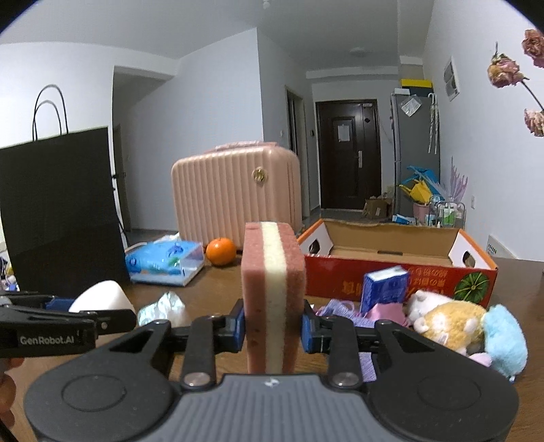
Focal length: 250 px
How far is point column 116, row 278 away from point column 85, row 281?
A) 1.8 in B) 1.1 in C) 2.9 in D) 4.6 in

C

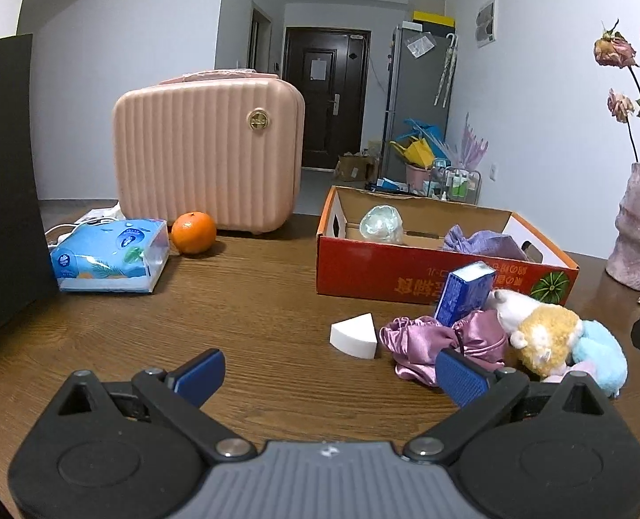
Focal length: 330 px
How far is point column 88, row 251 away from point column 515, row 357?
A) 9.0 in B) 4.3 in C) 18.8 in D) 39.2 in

C

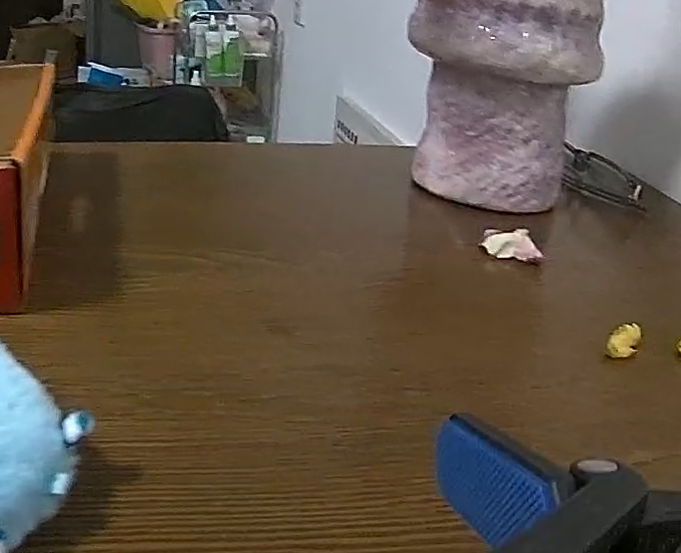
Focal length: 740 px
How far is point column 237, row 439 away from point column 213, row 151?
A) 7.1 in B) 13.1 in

B

